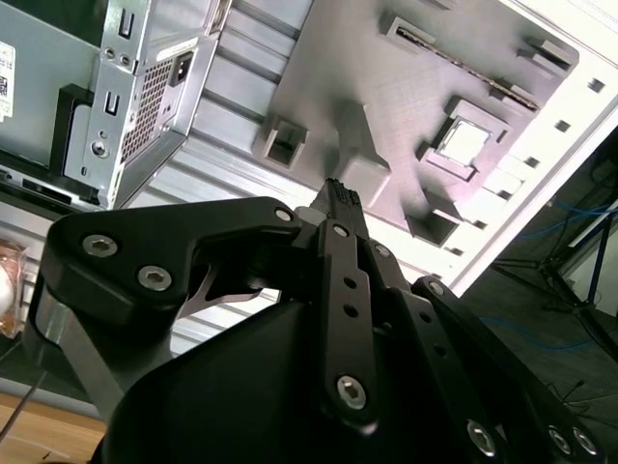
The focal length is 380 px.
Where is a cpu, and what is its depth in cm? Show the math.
Pixel: (465, 143)
Endpoints: (452, 160), (473, 124)
Span in the image = √((473 − 452)² + (160 − 124)²) = 42 px
Actual span ≈ 3.5 cm
Depth = focal length × actual span / span in the image = 380 × 3.5 / 42 = 31.7 cm
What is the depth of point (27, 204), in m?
0.22
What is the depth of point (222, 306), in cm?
48.3
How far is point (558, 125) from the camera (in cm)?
35.0
